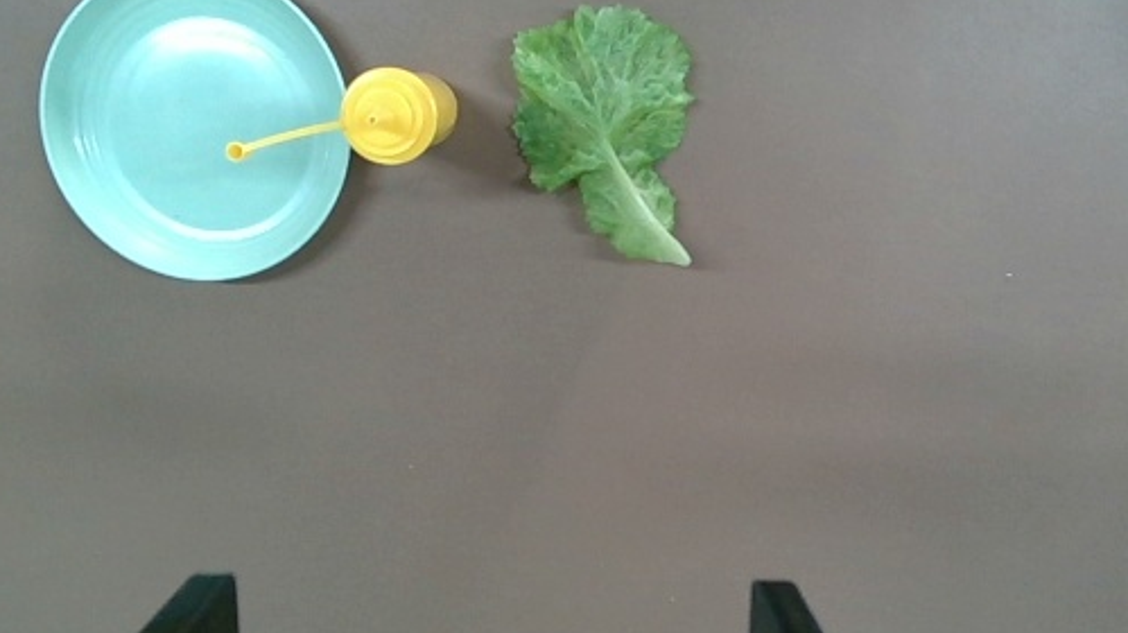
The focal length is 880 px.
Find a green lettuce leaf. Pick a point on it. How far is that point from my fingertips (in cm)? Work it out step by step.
Where the fingertips would meet: at (501, 600), depth ≈ 16.4 cm
Green lettuce leaf: at (602, 114), depth ≈ 54.5 cm
Ahead = object depth − fingertip depth = 54.5 − 16.4 = 38.1 cm
Right of the fingertips ≈ 3.8 cm
Down from the fingertips ≈ -16.4 cm
Total distance = √(ahead² + right² + down²) = √(38.1² + 3.8² + (-16.4)²) = 41.7 cm
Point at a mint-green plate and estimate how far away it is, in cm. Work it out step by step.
Position in the image: (184, 57)
Edges: (41, 119), (322, 119)
Span in the image = 322 − 41 = 281 px
Actual span ≈ 17.6 cm
Distance = focal length × actual span ÷ span in the image = 880 × 17.6 ÷ 281 = 55.1 cm
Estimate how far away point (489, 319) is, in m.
0.59
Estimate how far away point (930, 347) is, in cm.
58.9
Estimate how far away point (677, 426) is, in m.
0.60
